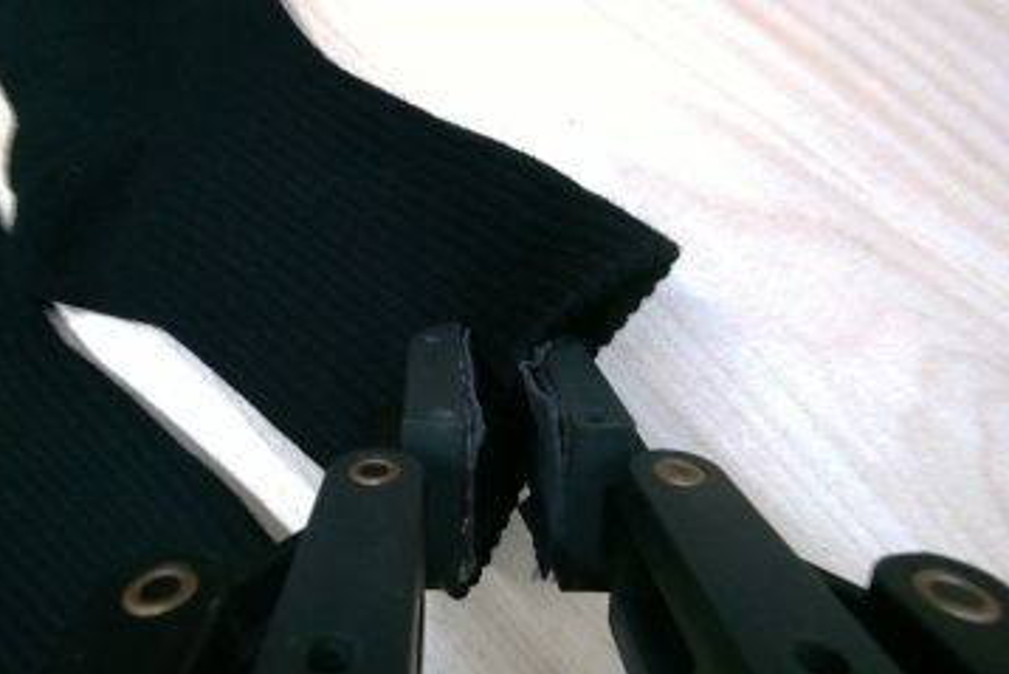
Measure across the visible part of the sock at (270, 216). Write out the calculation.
Physical size ≈ 6.8 cm
Endpoints: (192, 347), (353, 79)
Size in the image = √((353 - 192)² + (347 - 79)²) = 313 px
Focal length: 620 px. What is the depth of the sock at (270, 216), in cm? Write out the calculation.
Depth = focal length × physical size / size in the image = 620 × 6.8 / 313 = 13.5 cm
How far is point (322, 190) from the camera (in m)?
0.13
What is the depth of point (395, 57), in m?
0.15
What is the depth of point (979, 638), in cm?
5.0
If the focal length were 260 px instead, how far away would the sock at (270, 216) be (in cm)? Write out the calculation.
Depth = focal length × physical size / size in the image = 260 × 6.8 / 313 = 5.6 cm
